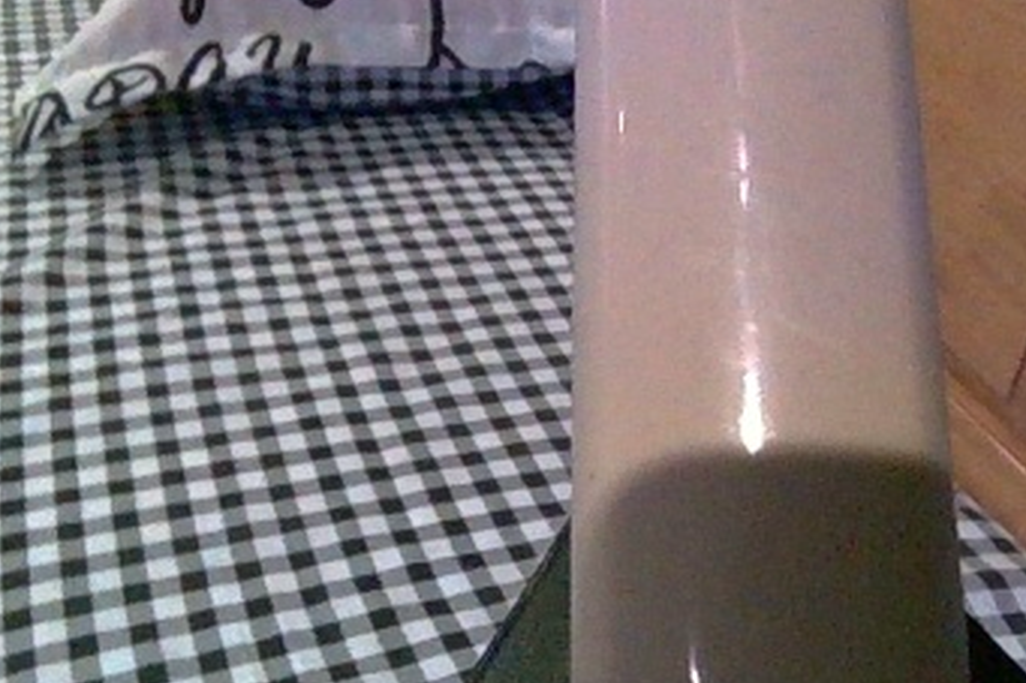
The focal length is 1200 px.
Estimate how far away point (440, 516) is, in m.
0.491
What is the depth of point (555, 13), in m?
0.770
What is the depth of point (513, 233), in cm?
70.0
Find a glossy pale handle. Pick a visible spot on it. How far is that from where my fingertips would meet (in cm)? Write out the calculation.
Where the fingertips would meet: pixel (712, 545), depth: about 10.0 cm
Glossy pale handle: pixel (753, 142), depth: about 7.8 cm
Ahead = object depth - fingertip depth = 7.8 - 10.0 = -2.2 cm
Right of the fingertips: about 0.1 cm
Down from the fingertips: about -3.1 cm
Total distance = sqrt(ahead^2 + right^2 + down^2) = sqrt((-2.2)^2 + 0.1^2 + (-3.1)^2) = 3.8 cm
